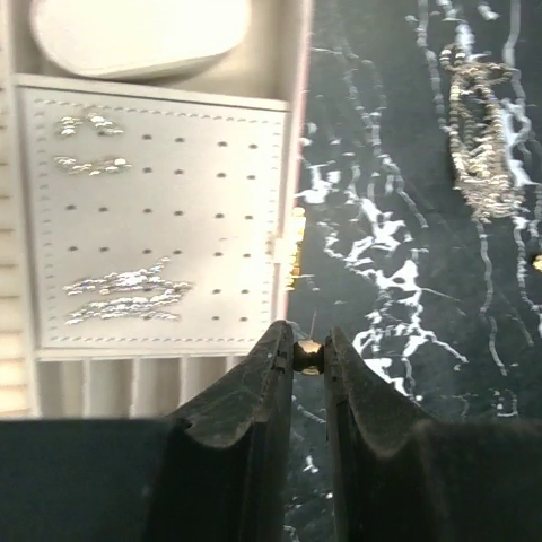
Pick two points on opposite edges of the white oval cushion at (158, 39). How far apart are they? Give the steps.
Real size: about 6.7 cm
Opposite edges: (36, 39), (242, 39)
Size in the image = 242 - 36 = 206 px
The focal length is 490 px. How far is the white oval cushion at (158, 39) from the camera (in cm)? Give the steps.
Distance = focal length * real size / size in the image = 490 * 6.7 / 206 = 15.9 cm
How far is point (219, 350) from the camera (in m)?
0.215
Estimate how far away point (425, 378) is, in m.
0.352
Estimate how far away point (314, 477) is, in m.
0.354
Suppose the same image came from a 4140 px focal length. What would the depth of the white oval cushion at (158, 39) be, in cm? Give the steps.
Distance = focal length * real size / size in the image = 4140 * 6.7 / 206 = 134.7 cm
